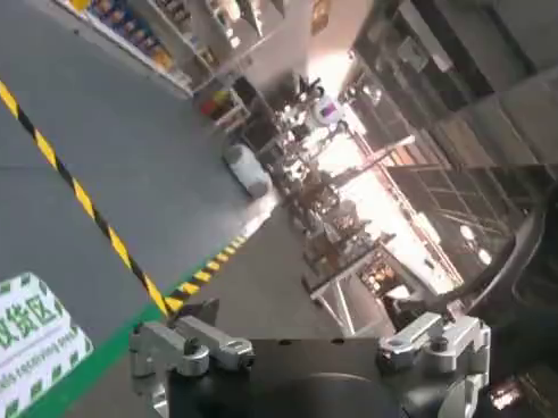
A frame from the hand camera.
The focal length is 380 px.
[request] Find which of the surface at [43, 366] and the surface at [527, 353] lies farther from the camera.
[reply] surface at [43, 366]
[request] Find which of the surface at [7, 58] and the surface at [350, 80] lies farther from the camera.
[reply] surface at [350, 80]
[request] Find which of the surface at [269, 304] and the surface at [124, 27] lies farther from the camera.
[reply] surface at [124, 27]
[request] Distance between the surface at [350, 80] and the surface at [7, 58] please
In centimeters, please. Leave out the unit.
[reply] 564
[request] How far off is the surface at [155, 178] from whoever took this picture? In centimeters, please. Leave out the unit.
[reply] 182
